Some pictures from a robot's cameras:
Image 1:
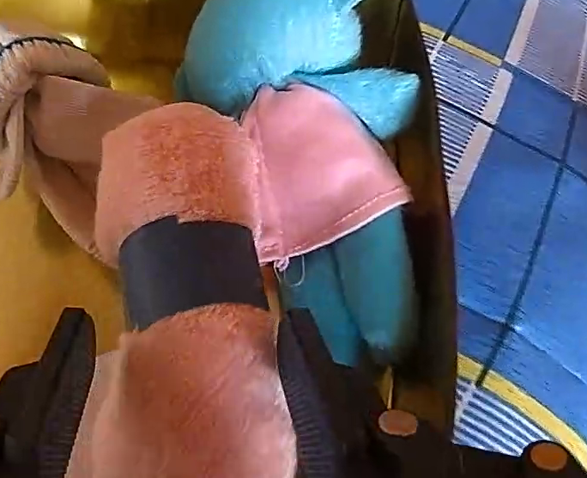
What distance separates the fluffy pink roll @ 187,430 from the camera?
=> 11.4 centimeters
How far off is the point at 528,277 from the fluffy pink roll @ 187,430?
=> 14.6 centimeters
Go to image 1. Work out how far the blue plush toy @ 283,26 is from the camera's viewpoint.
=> 17.1 centimeters
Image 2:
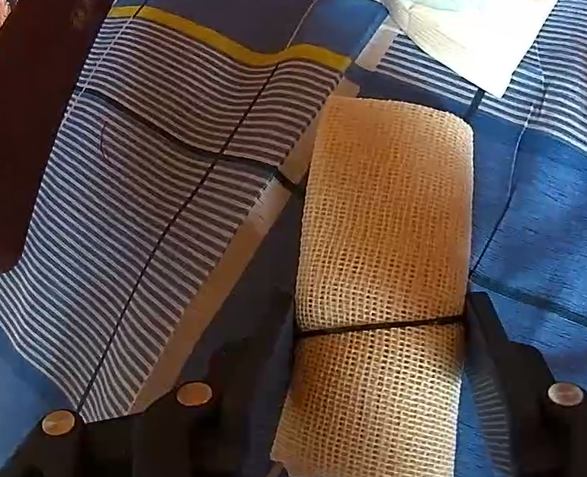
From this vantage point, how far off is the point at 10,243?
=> 17.1 centimeters
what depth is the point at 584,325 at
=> 10.9 centimeters
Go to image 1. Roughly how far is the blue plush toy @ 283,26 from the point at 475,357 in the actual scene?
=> 13.4 centimeters
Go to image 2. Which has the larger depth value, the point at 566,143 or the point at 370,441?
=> the point at 566,143
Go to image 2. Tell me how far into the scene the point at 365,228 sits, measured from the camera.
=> 11.6 centimeters
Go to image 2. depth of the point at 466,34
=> 13.5 centimeters
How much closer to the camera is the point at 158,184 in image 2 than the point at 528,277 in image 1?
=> 3.0 centimeters
